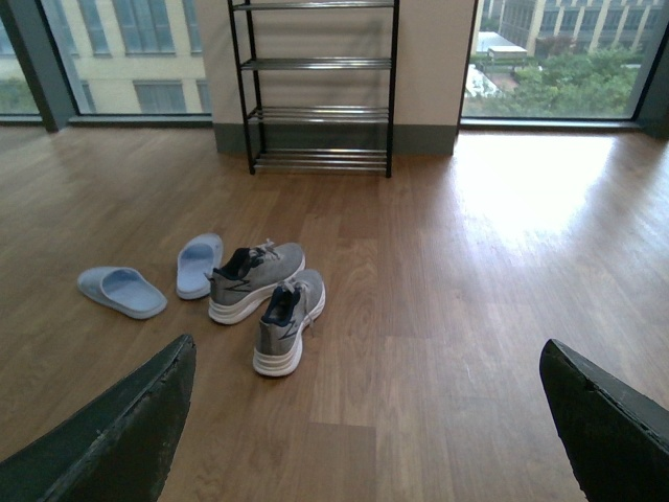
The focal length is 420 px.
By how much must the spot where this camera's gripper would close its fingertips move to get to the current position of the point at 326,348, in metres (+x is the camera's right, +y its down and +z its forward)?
(-0.023, 0.147, 0.662)

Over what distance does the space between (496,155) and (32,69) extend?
2.013 meters

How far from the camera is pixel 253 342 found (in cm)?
77.9

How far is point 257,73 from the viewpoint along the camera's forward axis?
1.517 metres

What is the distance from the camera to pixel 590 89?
183.8 centimetres

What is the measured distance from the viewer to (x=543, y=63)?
5.923ft

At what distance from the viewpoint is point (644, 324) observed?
0.809 meters

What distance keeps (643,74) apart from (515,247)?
54.01 inches

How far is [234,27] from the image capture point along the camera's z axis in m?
1.395

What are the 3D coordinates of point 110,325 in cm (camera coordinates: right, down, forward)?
(-45.0, 14.0, 82.9)

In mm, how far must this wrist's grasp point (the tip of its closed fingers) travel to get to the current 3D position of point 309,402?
611

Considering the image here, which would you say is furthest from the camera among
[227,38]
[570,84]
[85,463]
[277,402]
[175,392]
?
[570,84]

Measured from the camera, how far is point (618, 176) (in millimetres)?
1432

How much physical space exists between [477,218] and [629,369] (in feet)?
1.879

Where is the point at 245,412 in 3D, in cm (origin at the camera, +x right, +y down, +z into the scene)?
(-14.2, 24.9, 65.8)

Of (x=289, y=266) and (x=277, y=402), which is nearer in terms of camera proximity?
(x=277, y=402)

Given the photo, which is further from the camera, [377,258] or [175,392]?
[377,258]

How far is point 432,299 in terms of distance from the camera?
0.874 metres

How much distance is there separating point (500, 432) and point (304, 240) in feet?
2.123

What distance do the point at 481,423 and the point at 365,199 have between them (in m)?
0.795

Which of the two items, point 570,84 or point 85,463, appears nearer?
point 85,463

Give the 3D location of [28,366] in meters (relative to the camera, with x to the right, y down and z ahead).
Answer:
(-0.550, 0.199, 0.741)

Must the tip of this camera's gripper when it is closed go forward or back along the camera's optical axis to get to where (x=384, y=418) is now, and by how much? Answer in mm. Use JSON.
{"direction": "forward", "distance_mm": 544}

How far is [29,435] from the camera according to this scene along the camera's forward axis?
63.0 centimetres

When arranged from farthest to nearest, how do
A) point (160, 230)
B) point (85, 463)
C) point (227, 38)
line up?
1. point (227, 38)
2. point (160, 230)
3. point (85, 463)

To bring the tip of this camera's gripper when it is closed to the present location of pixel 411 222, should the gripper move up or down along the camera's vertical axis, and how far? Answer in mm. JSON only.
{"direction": "up", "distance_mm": 116}

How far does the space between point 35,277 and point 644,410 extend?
1156 millimetres
